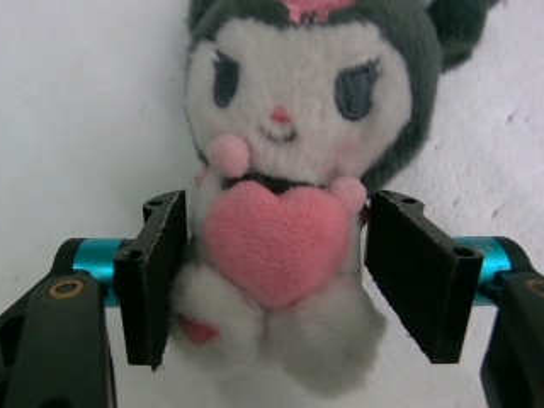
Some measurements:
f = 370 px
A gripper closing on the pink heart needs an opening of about 2.5 centimeters.
